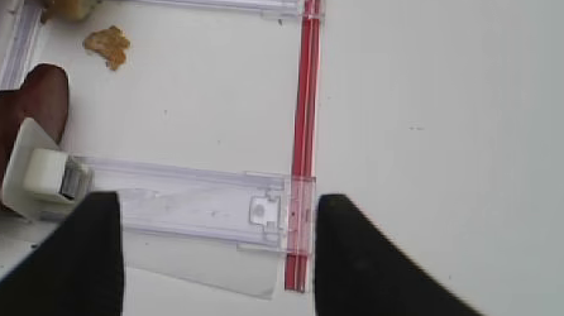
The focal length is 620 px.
(1) Give the lateral move that would center the gripper on the crumb at (108, 42).
A) 0.062 metres to the right B) 0.062 metres to the left
Solution: B)
(2) How far forward until the jaws are level with the crumb at (108, 42)?
A) 0.234 metres B) 0.553 metres C) 0.152 metres D) 0.359 metres
Solution: A)
